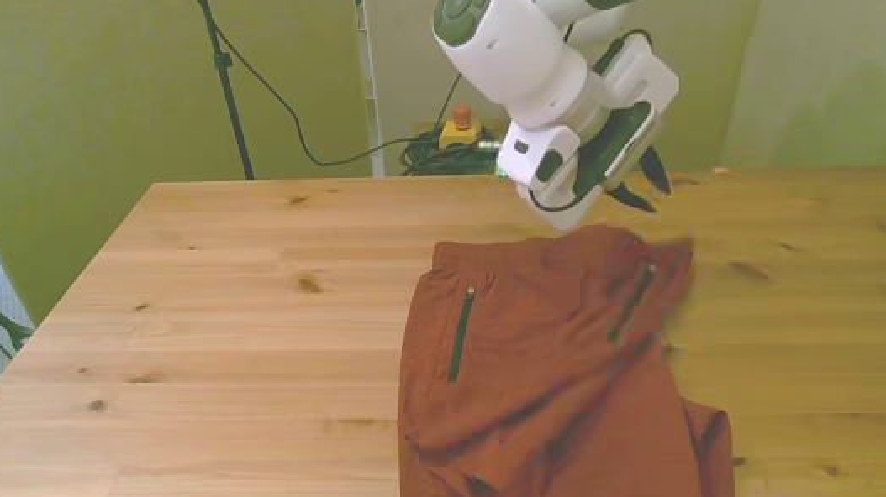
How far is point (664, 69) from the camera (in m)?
0.661
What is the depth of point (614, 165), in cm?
68.2
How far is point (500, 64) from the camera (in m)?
0.555
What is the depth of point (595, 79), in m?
0.613
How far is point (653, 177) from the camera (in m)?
0.723
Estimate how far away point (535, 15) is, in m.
0.559
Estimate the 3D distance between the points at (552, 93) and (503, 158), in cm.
10.1
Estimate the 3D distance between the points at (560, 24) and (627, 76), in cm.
8.7
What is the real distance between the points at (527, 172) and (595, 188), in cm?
9.4
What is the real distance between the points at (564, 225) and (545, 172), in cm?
8.0
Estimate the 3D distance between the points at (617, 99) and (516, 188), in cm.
13.1
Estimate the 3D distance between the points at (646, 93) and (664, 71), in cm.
2.8
